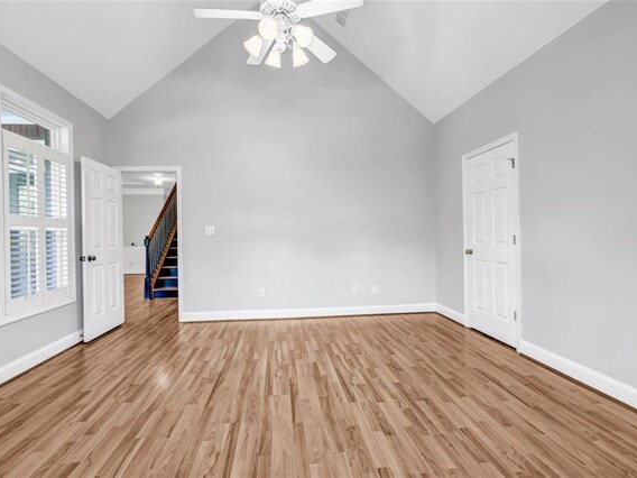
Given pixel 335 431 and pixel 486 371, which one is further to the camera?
pixel 486 371

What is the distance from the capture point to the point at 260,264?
4.47 metres

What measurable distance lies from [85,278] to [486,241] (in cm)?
463

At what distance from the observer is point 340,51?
465cm

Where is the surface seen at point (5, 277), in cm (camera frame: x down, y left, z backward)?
(32, 260, -254)

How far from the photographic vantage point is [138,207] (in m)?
10.4

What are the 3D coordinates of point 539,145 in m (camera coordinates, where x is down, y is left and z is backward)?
(-0.87, -2.05, -2.98)

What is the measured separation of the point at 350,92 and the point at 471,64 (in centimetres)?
168

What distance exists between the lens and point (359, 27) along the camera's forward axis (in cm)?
415

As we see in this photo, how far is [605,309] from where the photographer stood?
240 centimetres

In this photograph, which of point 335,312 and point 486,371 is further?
point 335,312

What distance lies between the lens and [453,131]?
4353 millimetres

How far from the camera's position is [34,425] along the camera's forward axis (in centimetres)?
192

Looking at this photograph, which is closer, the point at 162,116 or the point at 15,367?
the point at 15,367

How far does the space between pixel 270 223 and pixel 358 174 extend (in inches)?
58.3

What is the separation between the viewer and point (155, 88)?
4.30 metres

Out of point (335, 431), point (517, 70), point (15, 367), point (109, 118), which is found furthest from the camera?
point (109, 118)

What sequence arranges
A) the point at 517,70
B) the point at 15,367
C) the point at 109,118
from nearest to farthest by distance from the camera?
the point at 15,367 → the point at 517,70 → the point at 109,118

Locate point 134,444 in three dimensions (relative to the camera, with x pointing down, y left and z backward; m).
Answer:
(1.15, 1.04, -1.73)

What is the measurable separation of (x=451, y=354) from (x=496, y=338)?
0.80 m

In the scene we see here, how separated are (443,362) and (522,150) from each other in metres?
2.21

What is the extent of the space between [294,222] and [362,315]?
1.68 meters

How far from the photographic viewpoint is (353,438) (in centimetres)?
181
